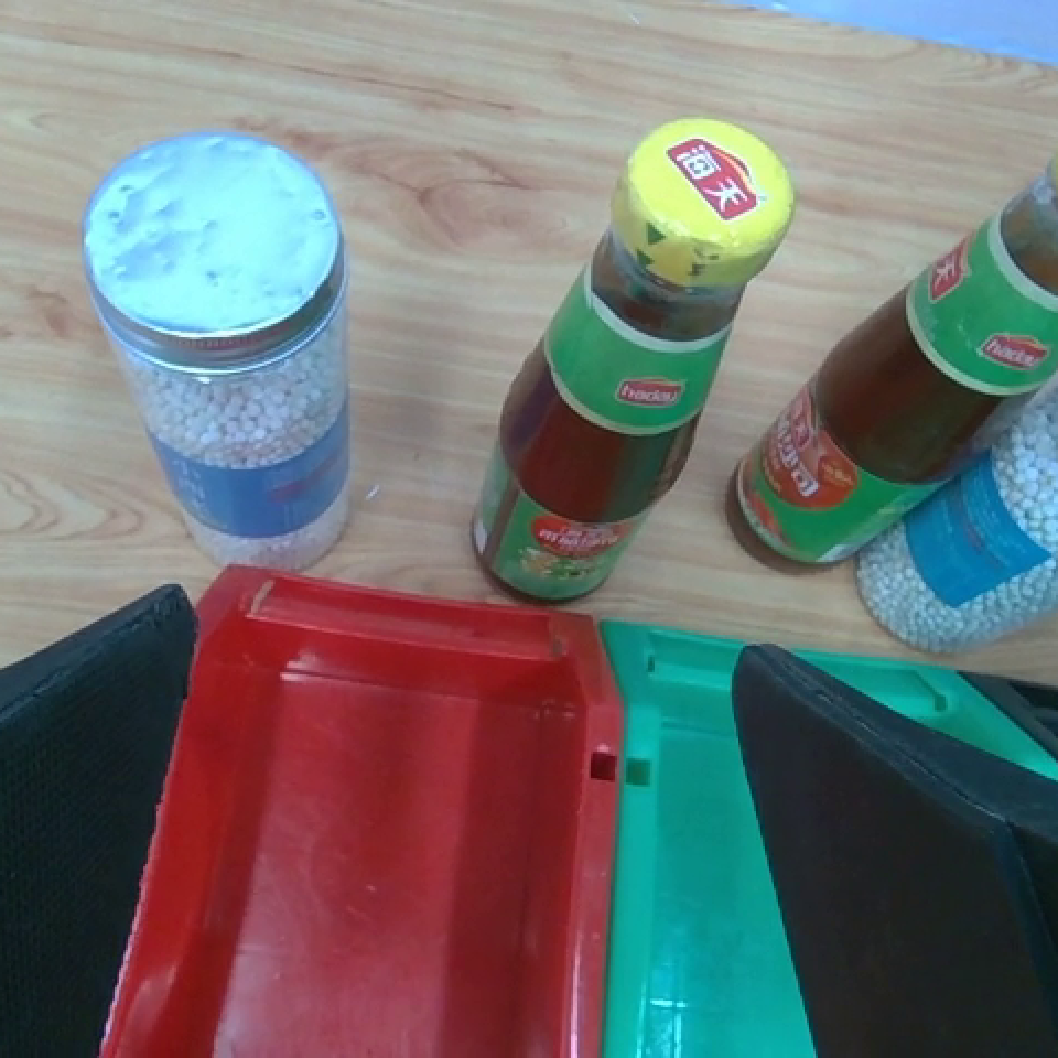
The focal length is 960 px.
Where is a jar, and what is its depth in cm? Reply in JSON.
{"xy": [210, 219], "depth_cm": 21.0}
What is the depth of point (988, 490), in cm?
27.3
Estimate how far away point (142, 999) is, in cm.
24.4
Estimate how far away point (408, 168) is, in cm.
40.9
